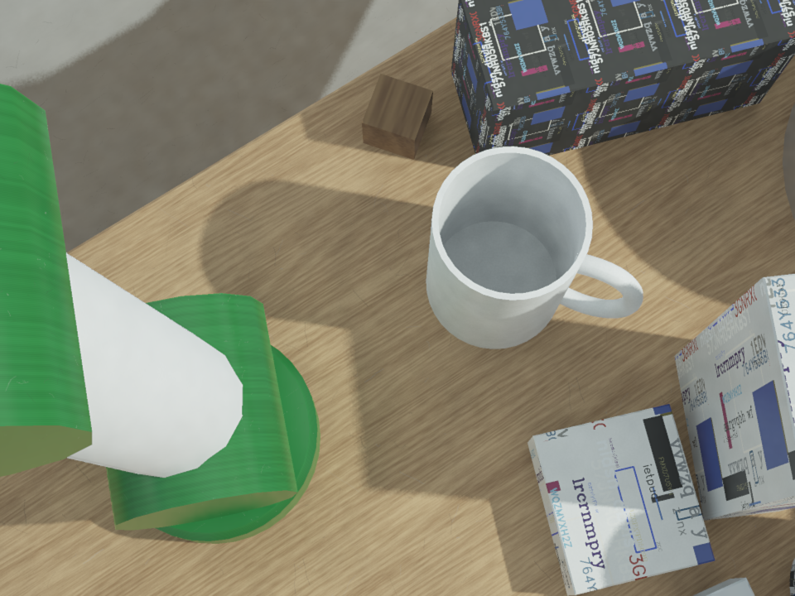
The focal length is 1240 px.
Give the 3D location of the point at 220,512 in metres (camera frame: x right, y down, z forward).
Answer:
(-0.084, 0.102, 0.589)

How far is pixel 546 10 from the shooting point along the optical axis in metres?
0.631

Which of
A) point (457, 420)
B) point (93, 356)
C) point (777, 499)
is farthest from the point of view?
point (457, 420)

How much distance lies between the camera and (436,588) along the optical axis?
25.64 inches

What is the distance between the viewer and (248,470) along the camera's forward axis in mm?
539

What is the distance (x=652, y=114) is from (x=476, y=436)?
0.667 ft

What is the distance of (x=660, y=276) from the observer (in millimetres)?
692

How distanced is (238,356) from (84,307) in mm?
189

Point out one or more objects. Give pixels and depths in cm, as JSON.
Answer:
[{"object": "mug", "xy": [515, 249], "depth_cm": 69.2}]

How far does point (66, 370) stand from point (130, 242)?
0.390 metres

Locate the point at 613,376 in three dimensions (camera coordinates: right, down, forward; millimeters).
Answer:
(118, 43, 679)

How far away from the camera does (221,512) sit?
59.0 cm

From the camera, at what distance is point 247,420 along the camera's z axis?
0.547m

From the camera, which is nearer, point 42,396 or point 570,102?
point 42,396

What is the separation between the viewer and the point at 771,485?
1.765 ft

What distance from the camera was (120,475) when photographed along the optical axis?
0.545 meters

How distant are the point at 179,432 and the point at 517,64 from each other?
26.7 cm

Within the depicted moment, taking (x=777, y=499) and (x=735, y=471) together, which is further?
(x=735, y=471)
